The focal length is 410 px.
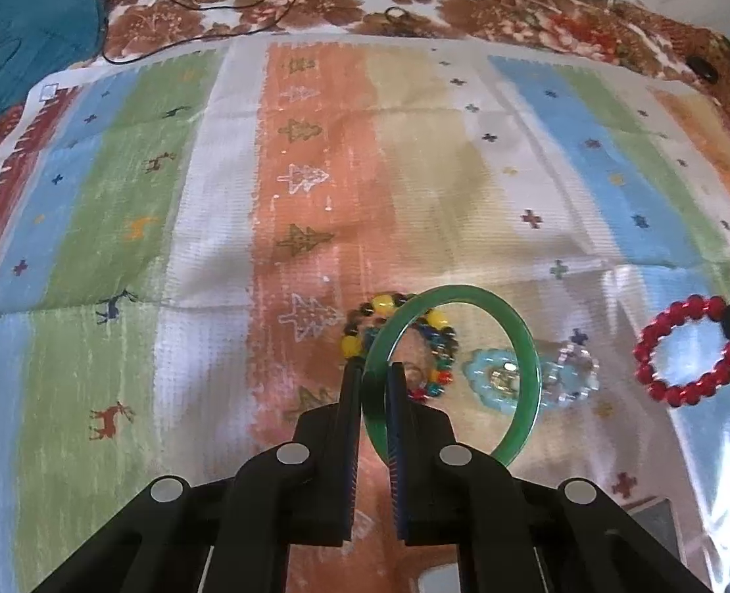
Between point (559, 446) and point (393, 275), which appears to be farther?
point (393, 275)

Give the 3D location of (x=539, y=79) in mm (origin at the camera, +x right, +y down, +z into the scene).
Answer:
(250, -309, 479)

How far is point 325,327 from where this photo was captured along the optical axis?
10.44 inches

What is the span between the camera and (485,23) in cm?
55.8

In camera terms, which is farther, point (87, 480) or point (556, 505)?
point (87, 480)

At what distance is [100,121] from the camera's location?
0.376m

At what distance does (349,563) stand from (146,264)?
246 millimetres

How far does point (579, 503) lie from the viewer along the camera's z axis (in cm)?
5.9

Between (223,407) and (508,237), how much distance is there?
24.5 cm

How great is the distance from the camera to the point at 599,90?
1.609 feet

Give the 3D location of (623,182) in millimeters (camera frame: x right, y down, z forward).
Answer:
(285, -123, 368)

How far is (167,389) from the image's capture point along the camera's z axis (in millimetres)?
229

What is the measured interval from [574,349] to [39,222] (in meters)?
0.481

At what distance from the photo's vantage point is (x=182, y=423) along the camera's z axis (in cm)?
21.9

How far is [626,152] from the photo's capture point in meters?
0.405

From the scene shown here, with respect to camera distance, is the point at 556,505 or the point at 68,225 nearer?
the point at 556,505

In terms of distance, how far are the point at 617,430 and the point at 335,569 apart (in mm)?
204
